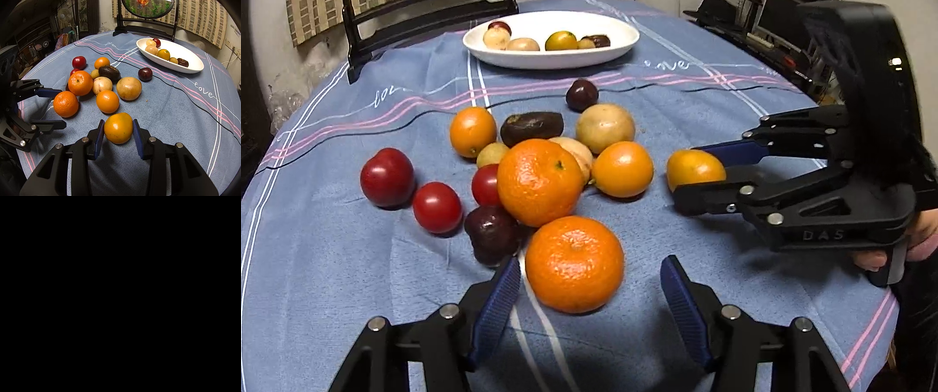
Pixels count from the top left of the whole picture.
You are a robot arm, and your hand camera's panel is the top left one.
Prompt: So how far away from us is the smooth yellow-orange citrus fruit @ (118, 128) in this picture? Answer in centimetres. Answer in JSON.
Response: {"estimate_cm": 10.0}

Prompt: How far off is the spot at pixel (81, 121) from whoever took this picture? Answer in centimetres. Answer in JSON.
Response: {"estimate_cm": 14.0}

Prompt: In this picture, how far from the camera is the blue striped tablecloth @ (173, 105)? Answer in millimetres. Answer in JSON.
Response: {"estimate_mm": 146}

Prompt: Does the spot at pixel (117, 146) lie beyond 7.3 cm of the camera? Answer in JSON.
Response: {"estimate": true}

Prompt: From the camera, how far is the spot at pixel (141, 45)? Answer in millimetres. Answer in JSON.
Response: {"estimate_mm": 287}

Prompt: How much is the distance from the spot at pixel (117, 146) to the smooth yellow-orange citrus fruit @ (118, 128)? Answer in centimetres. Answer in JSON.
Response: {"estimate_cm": 3.5}

